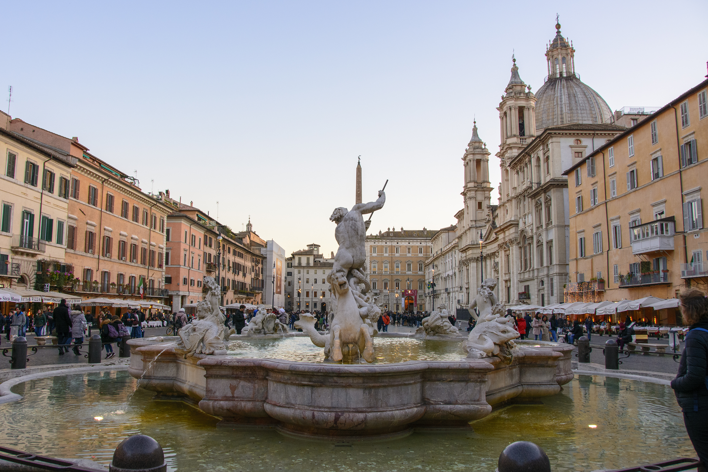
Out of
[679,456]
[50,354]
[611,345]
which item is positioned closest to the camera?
[679,456]

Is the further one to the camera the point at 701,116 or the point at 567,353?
the point at 701,116

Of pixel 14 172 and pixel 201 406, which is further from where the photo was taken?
pixel 14 172

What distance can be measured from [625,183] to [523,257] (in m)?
20.1

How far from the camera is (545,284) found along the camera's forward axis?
4656 cm

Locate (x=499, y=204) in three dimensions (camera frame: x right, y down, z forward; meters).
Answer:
(17.51, -3.75, 63.41)

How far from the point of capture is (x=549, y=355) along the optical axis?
7.00 m

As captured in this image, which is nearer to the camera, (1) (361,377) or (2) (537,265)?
(1) (361,377)

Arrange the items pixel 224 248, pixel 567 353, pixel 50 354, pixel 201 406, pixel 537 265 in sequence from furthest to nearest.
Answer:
pixel 224 248
pixel 537 265
pixel 50 354
pixel 567 353
pixel 201 406

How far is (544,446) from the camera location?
16.7 ft

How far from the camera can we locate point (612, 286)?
35.3 meters

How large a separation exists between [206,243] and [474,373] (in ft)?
178

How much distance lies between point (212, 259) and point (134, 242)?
59.6 feet

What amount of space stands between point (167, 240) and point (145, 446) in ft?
159

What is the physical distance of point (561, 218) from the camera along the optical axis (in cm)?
4528

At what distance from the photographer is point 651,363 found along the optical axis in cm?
1365

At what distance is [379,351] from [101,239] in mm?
31098

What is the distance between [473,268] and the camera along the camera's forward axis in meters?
74.2

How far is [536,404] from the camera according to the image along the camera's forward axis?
7164mm

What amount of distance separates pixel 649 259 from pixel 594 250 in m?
7.18

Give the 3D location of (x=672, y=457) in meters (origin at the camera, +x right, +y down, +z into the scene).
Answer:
(2.86, 1.98, 4.74)

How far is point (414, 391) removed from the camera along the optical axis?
17.3 feet

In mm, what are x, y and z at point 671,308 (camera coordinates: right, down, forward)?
(17225, 3927, 28688)
